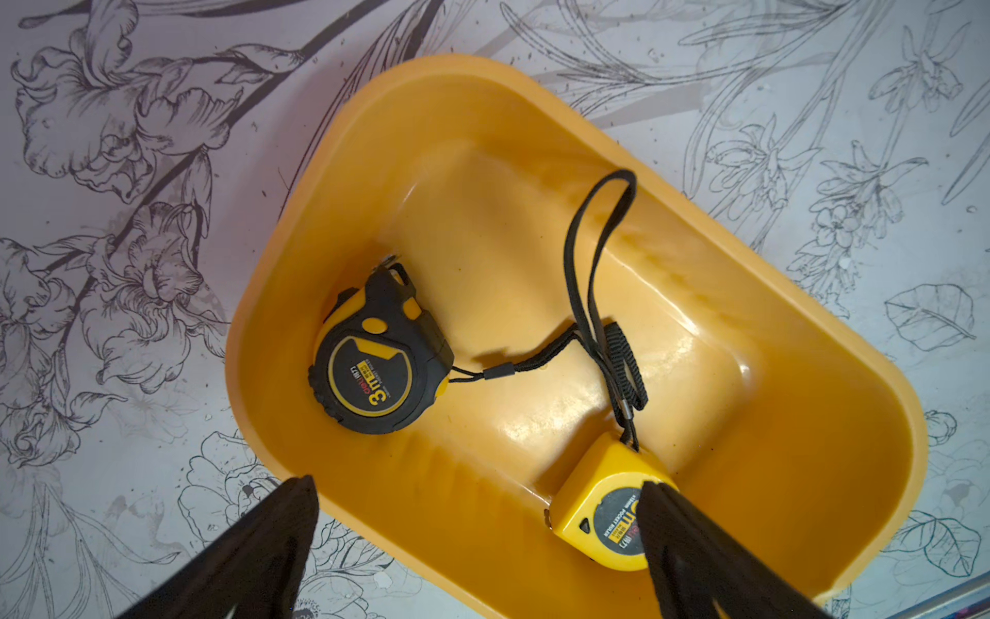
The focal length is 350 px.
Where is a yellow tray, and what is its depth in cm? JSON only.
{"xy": [455, 168], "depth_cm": 17.4}
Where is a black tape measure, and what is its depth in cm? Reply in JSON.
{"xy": [383, 357], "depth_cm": 15.5}
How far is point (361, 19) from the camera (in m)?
0.166
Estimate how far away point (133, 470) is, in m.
0.215
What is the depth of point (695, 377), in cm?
18.7
